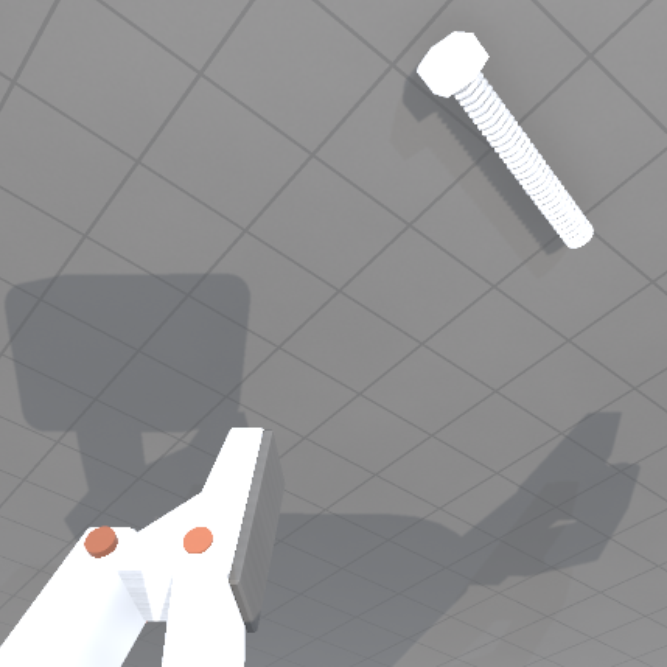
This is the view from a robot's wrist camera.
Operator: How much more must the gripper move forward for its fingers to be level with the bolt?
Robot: about 2.4 cm
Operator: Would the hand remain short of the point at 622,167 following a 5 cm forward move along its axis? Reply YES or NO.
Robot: NO
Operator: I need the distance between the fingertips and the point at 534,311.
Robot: about 3.4 cm
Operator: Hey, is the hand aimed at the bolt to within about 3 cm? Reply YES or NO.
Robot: NO
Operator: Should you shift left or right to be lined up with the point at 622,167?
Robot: right
